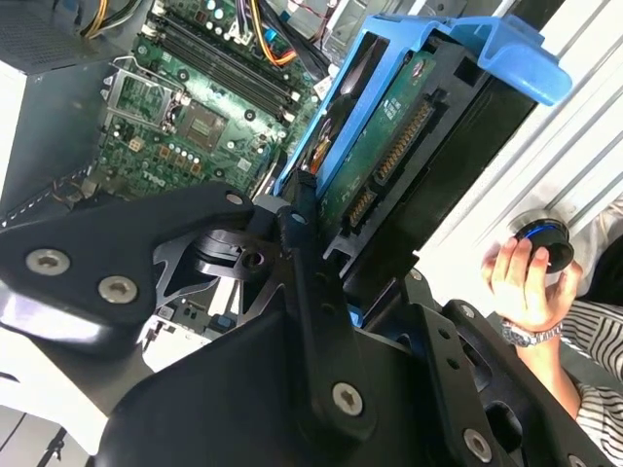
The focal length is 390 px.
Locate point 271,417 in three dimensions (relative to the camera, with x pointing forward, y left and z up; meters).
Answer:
(0.062, 0.006, -0.030)

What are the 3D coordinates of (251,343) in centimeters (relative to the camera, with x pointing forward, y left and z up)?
(7.3, 1.1, -2.1)

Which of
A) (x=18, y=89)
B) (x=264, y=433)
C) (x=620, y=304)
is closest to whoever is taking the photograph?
(x=264, y=433)

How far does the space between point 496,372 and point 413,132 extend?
0.07 m

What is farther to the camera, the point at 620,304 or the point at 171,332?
the point at 620,304

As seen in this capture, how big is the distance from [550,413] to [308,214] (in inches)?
3.27

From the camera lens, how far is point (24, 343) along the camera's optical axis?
61 mm

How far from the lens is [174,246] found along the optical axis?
9.3cm

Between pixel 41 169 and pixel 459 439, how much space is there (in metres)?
0.39

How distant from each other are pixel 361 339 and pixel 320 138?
0.379 feet

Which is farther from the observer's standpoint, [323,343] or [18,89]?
[18,89]

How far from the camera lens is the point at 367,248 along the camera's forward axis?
117 mm

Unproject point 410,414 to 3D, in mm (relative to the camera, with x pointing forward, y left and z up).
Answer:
(75, -20, -36)

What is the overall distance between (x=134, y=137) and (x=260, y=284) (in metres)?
0.37

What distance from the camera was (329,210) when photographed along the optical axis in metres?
0.13

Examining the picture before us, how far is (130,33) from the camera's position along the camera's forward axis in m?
0.37

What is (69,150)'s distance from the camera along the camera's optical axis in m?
0.37

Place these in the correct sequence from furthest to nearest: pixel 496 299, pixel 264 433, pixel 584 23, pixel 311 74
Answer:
1. pixel 496 299
2. pixel 584 23
3. pixel 311 74
4. pixel 264 433

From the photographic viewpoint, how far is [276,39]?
332 mm

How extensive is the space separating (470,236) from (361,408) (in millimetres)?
463

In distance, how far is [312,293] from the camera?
0.08 m

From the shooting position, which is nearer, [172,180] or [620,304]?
[172,180]

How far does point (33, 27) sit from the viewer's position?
1.025 feet
